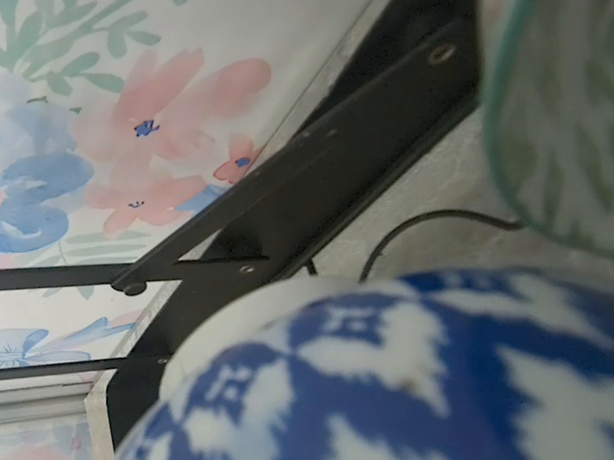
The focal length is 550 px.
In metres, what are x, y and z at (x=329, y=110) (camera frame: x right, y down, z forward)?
(0.004, -0.029, 0.157)

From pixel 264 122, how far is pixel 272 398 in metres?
0.257

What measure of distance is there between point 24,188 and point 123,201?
64mm

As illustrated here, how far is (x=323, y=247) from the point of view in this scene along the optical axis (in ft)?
0.719

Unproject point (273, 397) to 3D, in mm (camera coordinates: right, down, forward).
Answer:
(-4, 18, 65)

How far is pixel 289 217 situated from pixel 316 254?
0.034 meters

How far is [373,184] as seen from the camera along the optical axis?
19.5 cm

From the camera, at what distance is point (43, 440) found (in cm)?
57.8

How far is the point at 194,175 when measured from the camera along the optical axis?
1.078ft

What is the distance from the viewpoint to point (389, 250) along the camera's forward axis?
201 millimetres

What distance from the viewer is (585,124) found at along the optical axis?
0.105 metres

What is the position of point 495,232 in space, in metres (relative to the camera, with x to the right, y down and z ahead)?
(0.045, 0.001, 0.175)

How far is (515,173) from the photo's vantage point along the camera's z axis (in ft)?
0.281

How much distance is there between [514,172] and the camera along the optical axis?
0.086 m

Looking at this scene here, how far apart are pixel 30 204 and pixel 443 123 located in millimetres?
222

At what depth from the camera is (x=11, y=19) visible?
0.641ft

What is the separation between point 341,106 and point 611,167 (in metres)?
0.059

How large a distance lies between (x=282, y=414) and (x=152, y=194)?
11.16 inches
